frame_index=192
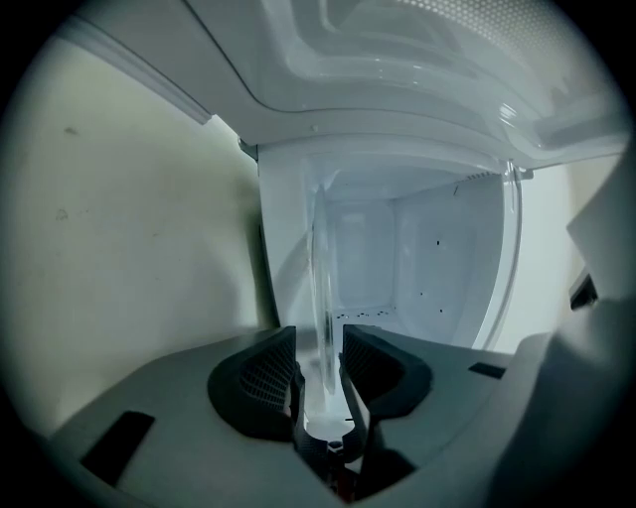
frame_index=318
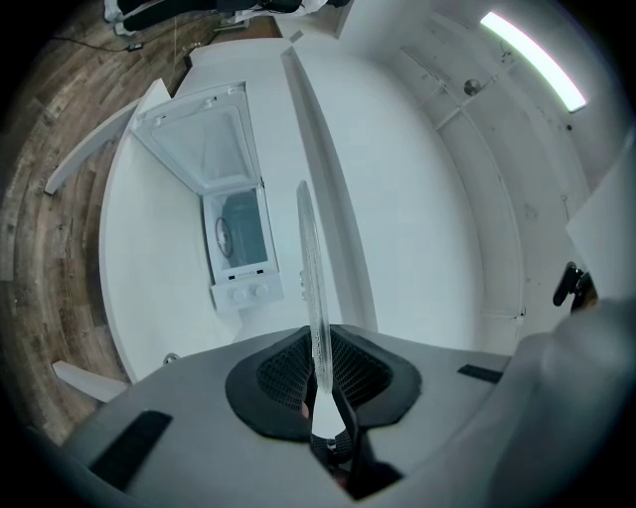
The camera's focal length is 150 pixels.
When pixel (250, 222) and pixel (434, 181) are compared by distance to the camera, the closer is pixel (250, 222).
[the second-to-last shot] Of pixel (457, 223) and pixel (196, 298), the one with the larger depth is pixel (457, 223).
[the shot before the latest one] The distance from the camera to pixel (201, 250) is 2.8 in.
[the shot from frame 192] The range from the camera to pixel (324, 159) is 3.8 in.
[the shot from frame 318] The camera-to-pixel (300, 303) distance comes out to 34.7 in.
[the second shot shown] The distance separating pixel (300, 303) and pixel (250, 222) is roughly 21.5 in.
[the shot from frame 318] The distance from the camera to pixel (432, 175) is 43.7 in.
